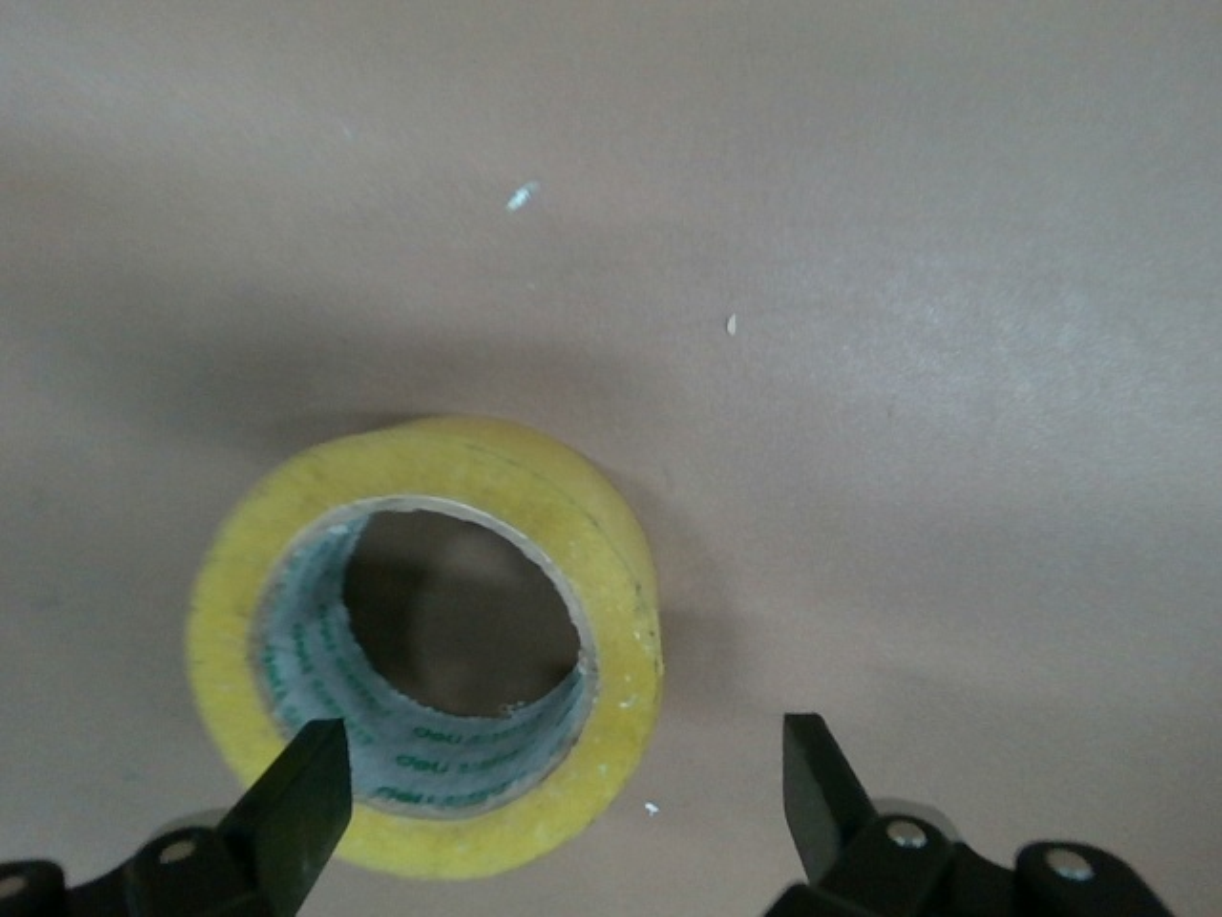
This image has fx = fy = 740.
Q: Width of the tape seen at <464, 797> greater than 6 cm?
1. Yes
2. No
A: 1.
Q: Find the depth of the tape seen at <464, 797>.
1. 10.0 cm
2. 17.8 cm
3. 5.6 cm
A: 2.
